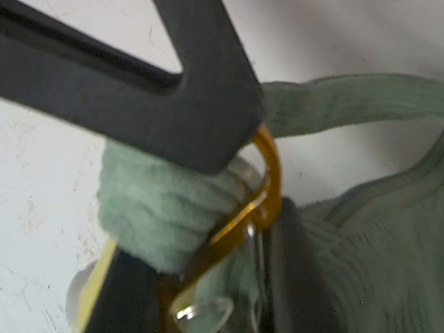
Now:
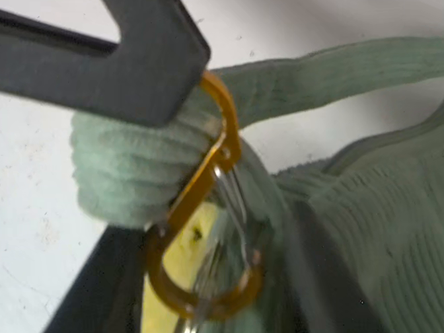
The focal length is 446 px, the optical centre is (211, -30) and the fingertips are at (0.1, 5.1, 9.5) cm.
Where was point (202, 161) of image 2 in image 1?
[237, 213]
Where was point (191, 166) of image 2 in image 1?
[225, 214]
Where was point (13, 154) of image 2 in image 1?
[2, 131]
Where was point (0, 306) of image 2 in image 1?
out of view
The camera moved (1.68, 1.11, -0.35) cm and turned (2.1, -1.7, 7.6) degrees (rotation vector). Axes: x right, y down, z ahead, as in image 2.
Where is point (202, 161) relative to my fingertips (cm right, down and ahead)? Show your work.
Same point in image 1: (237, 213)
Lens distortion: small
With the camera's turn undone = (237, 213) rotated by (-2.1, 1.7, -7.6) degrees = (285, 229)
Disparity in x = 285 - 202 = 83 px
Pixels from centre = 285 - 211 = 74 px
Depth = (focal length * move right - pixels from centre * move ahead) / disparity = (446 * 1.68 - 74 * (-0.35)) / 83 = (749.28 - (-25.9)) / 83 = 775.18 / 83 = 9.3 cm
Right of the camera: about -0.2 cm
Down from the camera: about 3.7 cm
Offset = (right, down, depth) - fingertips = (-0.2, 3.7, 9.3) - (0.1, 5.1, 9.5) = (-0.3, -1.4, -0.2) cm
Between the fingers? maybe
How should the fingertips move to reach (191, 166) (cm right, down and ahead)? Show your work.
Same point in image 1: (225, 214)
Lens distortion: small
With the camera's turn undone = (225, 214) rotated by (-2.1, 1.7, -7.6) degrees = (273, 231)
Disparity in x = 273 - 191 = 82 px
Pixels from centre = 273 - 211 = 62 px
Depth = (focal length * move right - pixels from centre * move ahead) / disparity = (446 * 1.68 - 62 * (-0.35)) / 82 = (749.28 - (-21.7)) / 82 = 770.98 / 82 = 9.4 cm
Right of the camera: about -0.4 cm
Down from the camera: about 3.9 cm
Offset = (right, down, depth) - fingertips = (-0.4, 3.9, 9.4) - (0.1, 5.1, 9.5) = (-0.5, -1.2, -0.1) cm
Between the fingers? maybe
